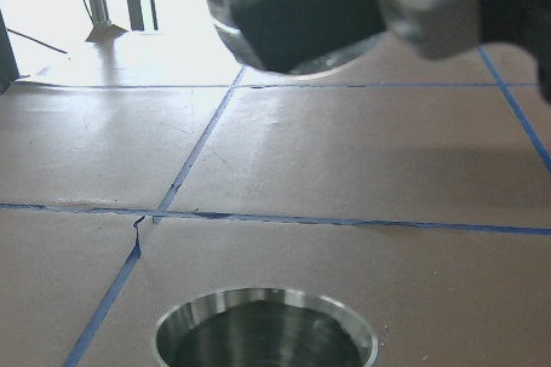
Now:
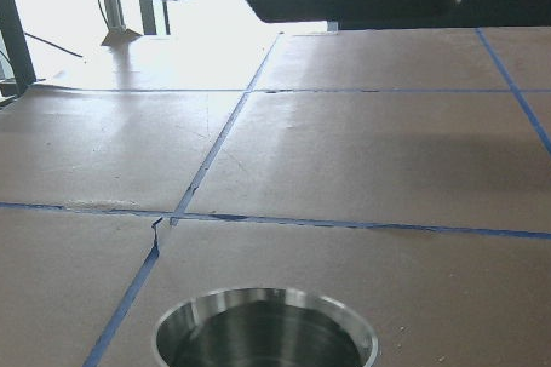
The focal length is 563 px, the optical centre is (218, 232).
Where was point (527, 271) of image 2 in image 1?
[512, 268]
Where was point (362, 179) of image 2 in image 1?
[347, 175]
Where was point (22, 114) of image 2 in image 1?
[4, 112]
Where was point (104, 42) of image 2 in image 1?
[89, 38]
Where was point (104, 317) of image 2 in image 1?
[84, 319]
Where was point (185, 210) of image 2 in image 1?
[168, 208]
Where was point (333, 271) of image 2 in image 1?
[317, 270]
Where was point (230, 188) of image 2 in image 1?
[214, 185]
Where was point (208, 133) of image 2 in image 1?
[193, 130]
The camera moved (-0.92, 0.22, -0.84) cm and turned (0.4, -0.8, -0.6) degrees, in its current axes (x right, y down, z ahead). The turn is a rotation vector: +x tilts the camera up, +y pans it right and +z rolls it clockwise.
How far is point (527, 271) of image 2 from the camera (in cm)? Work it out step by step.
Match in image 1: (512, 268)
Lens distortion: small
Corrected for the turn = (512, 268) rotated by (-0.4, 0.8, 0.6) degrees = (522, 275)
Disparity in x = 522 - 527 = -5 px, too small to triangulate
Depth by eye ≈ 46.7 cm
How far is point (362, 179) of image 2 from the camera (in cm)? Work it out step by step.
Match in image 1: (347, 175)
Lens distortion: small
Corrected for the turn = (347, 175) rotated by (-0.4, 0.8, 0.6) degrees = (356, 180)
Disparity in x = 356 - 362 = -6 px, too small to triangulate
Depth by eye ≈ 62.8 cm
